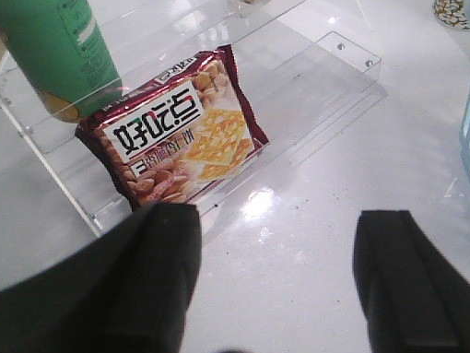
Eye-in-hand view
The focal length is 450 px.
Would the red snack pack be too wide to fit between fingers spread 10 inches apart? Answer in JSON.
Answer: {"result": false}
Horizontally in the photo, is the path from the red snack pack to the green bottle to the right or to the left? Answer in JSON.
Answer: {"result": "left"}
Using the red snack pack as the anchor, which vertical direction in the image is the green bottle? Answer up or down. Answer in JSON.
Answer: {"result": "up"}
